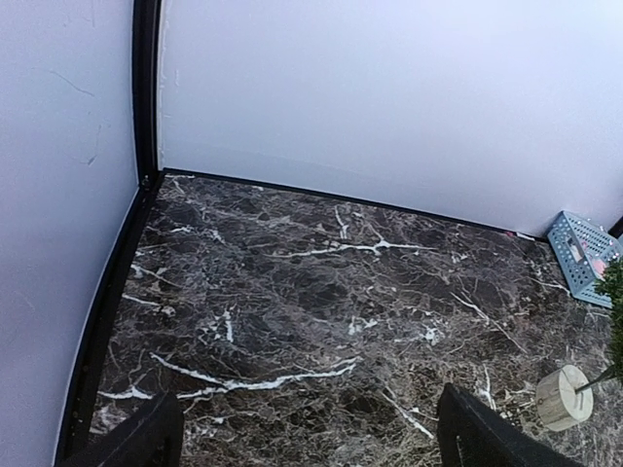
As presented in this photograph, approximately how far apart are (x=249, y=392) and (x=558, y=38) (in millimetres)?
662

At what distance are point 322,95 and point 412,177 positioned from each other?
8.81 inches

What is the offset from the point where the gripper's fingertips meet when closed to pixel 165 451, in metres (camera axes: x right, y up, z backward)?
(-0.043, -0.010, 0.014)

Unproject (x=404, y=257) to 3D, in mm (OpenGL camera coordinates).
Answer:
(157, -35, -504)

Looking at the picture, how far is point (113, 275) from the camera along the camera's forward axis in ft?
1.30

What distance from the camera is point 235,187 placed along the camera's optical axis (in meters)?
0.52

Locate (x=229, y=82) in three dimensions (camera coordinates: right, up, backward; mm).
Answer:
(-105, 217, -434)

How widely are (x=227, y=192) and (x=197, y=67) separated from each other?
0.636 ft

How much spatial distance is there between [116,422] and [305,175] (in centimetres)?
45.6

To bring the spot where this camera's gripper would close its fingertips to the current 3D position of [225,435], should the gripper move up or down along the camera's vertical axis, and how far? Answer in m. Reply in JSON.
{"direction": "down", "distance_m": 0.140}

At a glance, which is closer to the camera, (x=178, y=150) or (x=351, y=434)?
(x=351, y=434)

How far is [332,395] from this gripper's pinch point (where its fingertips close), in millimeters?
270

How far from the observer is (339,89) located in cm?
44.9

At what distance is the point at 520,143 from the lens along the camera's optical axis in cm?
51.0

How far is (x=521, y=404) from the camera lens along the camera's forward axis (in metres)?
0.36

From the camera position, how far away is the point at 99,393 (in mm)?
266

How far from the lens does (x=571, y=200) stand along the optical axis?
0.62 m

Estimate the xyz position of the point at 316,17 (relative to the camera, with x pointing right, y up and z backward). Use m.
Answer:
(0.017, 0.281, -0.370)

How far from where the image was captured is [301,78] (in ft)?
1.43

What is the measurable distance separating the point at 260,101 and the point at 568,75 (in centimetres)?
52.9

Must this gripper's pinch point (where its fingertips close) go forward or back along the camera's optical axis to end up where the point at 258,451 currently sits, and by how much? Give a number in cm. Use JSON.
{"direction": "forward", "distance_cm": 18.2}

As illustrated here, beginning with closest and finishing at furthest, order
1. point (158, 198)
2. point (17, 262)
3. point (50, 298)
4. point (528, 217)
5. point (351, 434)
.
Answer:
point (17, 262), point (50, 298), point (351, 434), point (158, 198), point (528, 217)

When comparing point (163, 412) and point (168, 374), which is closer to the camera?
point (163, 412)

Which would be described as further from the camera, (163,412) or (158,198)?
(158,198)

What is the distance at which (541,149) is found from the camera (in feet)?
1.69

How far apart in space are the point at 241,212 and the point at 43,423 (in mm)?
378

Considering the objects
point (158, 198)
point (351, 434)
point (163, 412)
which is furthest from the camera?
point (158, 198)
